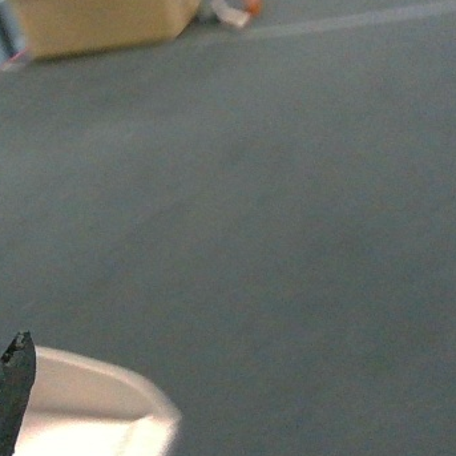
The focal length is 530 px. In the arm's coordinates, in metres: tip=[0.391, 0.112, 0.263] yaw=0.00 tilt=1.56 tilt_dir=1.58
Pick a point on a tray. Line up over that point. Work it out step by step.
Tray: pixel (91, 436)
Spot straight below the gripper: below the image
Gap right in the image ≈ -0.108 m
Gap up in the image ≈ 0.113 m
Image right, in the arm's axes = (cos(yaw), sin(yaw)) = (cos(0.00), sin(0.00)) = (1.000, 0.000)
Image up, in the arm's axes = (-sin(yaw), cos(yaw)) = (0.000, 1.000)
Move = gap right × image right + gap up × image up = -0.108 × (1.000, 0.000) + 0.113 × (0.000, 1.000) = (-0.108, 0.113) m
Goal = tip + move = (0.391, 0.112) + (-0.108, 0.113) = (0.283, 0.225) m
Length of the move = √((-0.108)² + 0.113²) = 0.156 m
Already lined up (within 0.02 m)? 0.156 ≥ 0.02, so no
